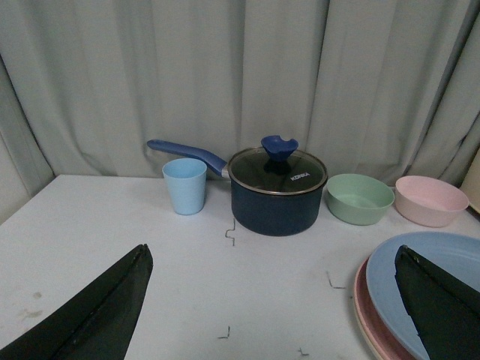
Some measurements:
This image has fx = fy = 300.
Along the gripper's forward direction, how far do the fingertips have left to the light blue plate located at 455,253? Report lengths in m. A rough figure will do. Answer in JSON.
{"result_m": 0.24}

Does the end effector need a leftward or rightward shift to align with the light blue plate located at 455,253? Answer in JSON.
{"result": "right"}

